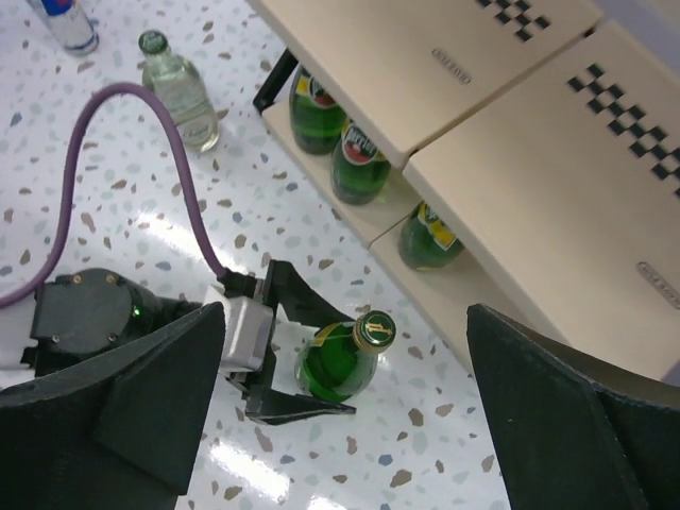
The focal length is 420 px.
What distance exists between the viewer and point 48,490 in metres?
0.07

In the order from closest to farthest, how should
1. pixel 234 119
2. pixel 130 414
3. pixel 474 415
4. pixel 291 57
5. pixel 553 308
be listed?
pixel 130 414 → pixel 553 308 → pixel 474 415 → pixel 291 57 → pixel 234 119

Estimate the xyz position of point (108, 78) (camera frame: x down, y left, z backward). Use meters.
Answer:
(-0.259, 0.338, -0.583)

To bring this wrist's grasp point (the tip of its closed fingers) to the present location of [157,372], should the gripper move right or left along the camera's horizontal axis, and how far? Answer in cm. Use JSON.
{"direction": "left", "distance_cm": 4.4}

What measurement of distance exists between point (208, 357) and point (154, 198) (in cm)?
46.8

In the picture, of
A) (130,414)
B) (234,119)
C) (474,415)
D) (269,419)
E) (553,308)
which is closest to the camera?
(130,414)

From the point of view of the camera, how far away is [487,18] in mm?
361

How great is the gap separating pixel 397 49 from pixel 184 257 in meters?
0.35

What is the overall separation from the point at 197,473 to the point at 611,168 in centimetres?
49.6

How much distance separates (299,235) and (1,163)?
0.40m

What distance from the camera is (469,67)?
1.124ft

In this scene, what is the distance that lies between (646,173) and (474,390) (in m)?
0.29

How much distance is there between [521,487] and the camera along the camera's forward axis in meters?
0.10

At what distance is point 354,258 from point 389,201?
0.09 meters

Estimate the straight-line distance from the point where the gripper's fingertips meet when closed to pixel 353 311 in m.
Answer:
0.36

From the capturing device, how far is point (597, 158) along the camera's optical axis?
1.076 feet

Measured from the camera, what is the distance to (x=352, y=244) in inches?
21.12

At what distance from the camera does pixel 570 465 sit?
0.08 m

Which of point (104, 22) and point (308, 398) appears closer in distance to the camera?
point (308, 398)

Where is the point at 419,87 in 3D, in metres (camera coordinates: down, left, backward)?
(-0.138, -0.056, -0.332)

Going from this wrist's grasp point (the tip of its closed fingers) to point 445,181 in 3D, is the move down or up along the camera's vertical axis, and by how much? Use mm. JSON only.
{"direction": "up", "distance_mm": 77}

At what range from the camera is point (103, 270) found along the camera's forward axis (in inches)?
10.75

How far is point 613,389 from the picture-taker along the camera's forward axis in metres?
0.07

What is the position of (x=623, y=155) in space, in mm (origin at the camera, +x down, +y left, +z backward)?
(-85, -220, -331)

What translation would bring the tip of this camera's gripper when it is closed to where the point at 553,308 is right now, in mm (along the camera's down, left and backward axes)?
(15, -142, -136)

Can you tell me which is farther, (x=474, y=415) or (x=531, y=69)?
(x=474, y=415)

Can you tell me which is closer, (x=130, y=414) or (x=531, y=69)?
(x=130, y=414)
